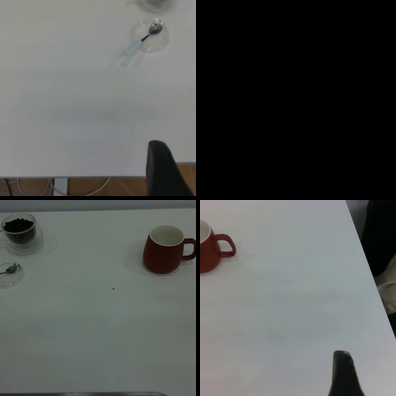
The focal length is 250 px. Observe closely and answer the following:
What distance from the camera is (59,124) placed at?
492 millimetres

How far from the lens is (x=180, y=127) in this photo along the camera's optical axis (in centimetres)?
48.3

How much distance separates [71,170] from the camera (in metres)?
0.453

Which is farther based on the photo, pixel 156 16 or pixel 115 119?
pixel 156 16

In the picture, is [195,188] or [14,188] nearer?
[195,188]

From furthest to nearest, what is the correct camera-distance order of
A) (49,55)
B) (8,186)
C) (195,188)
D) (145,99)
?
(8,186)
(195,188)
(49,55)
(145,99)

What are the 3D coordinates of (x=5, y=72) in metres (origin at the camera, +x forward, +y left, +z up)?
(0.547, 0.201, 0.055)

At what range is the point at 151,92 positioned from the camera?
0.517 meters

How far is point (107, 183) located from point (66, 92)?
3.003 ft

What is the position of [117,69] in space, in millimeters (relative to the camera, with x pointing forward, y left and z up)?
(544, -42, 63)

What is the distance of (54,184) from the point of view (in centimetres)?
130.1

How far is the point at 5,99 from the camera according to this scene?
51.9cm

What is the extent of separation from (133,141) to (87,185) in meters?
0.916

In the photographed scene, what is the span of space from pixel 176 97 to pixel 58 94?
242mm

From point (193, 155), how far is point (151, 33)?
0.285 m

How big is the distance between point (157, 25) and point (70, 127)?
12.36 inches

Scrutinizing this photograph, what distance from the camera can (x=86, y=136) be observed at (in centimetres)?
48.0

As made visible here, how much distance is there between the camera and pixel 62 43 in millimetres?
577

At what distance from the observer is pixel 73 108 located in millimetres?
506

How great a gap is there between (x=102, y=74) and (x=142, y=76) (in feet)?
0.284

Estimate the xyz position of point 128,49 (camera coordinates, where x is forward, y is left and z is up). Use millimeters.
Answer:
(566, -70, 110)

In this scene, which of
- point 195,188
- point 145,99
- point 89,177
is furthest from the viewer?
point 195,188

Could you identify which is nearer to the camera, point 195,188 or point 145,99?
point 145,99
